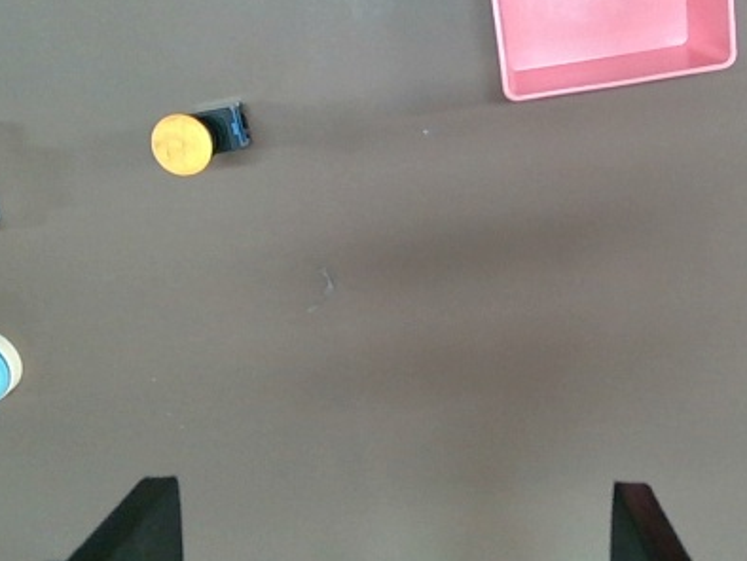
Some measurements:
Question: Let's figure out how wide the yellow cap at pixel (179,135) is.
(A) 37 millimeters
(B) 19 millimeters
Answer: (A)

